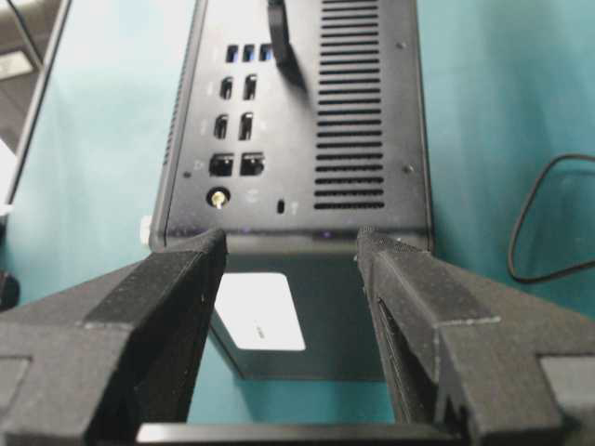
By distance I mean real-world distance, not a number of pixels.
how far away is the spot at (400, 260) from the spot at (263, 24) about 8.5in
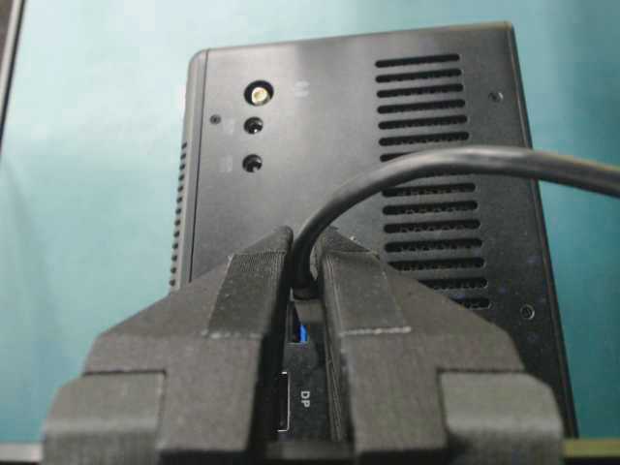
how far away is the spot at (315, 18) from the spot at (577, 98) about 7.2in
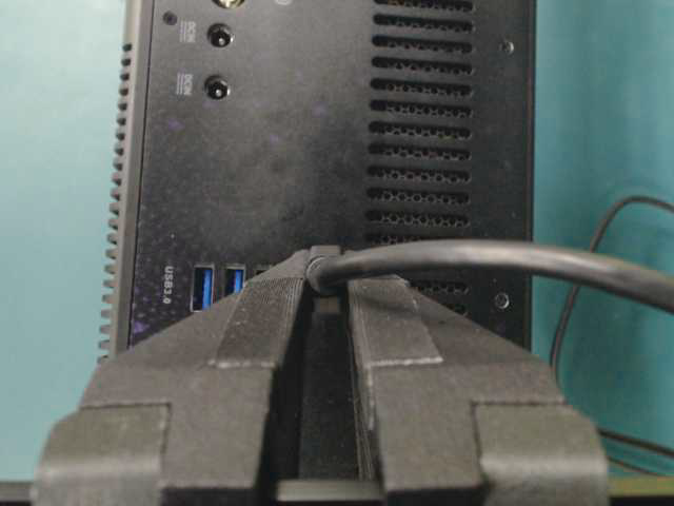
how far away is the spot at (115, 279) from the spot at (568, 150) about 11.5in
